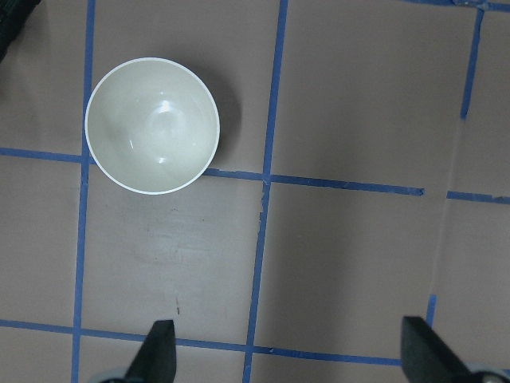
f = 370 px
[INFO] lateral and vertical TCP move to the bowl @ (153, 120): Left: 14.8 cm, up: 11.4 cm
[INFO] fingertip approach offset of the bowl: 32.6 cm
